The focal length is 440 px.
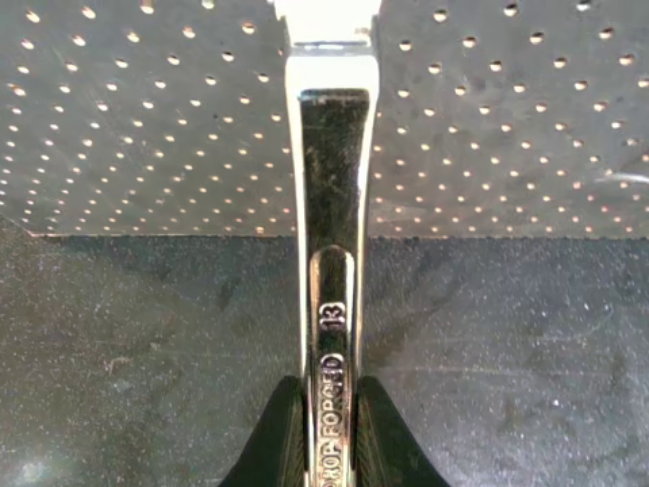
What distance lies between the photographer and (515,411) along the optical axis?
10.95 inches

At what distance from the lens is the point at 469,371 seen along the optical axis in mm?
291

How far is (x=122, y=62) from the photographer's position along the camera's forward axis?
205 mm

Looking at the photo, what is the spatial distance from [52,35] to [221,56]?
7.6 centimetres

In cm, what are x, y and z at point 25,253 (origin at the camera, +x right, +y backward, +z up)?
(-26.1, -37.6, -0.9)

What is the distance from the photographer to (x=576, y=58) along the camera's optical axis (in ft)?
0.605

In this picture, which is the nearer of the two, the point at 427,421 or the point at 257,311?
the point at 427,421

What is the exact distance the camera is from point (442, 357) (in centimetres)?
29.7

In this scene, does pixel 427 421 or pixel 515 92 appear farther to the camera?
pixel 427 421

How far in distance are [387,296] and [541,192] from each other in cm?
12.2

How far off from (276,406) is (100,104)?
0.692 feet

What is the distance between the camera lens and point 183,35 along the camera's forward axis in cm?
18.8

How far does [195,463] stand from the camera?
0.291 m

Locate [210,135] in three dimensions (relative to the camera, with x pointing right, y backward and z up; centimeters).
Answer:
(-6.4, -24.6, 6.1)

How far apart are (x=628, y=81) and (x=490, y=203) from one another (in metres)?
0.106

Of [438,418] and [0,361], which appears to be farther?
[0,361]

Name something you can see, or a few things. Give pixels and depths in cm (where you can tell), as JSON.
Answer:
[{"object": "pegboard", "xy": [98, 122], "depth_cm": 24.2}, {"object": "wrench", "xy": [330, 232]}]

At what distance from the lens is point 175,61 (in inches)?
7.94
